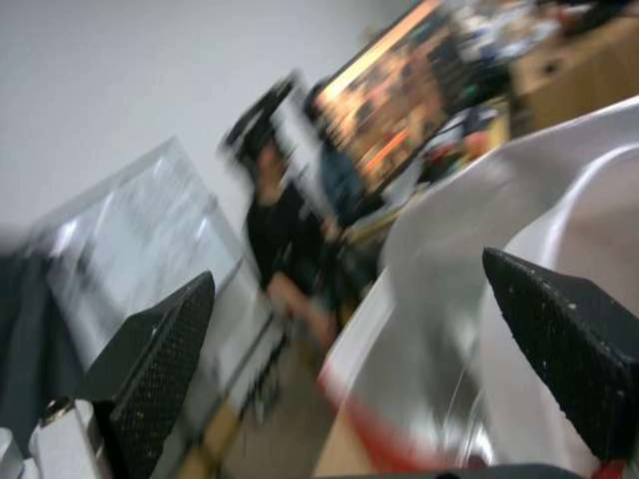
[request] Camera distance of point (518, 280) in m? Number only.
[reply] 0.093
